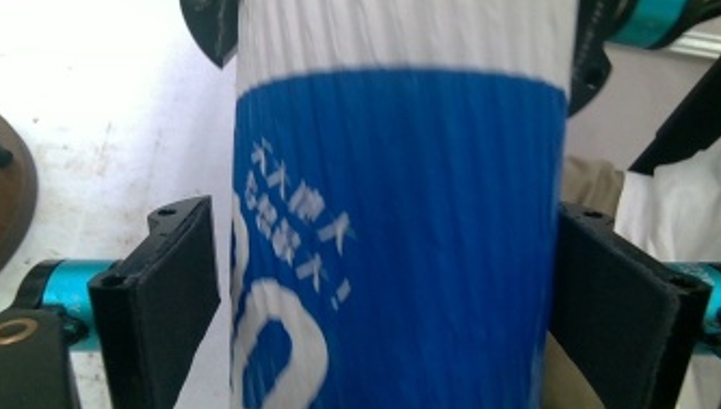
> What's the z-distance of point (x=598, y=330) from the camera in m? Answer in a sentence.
Its depth is about 0.080m.
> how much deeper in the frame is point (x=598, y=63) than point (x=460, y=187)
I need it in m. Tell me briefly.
Approximately 0.036m.
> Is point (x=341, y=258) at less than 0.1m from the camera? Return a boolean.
True
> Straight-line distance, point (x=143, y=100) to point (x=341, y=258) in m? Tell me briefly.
Straight line: 0.190m.
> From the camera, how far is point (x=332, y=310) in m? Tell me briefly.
Estimated at 0.064m.
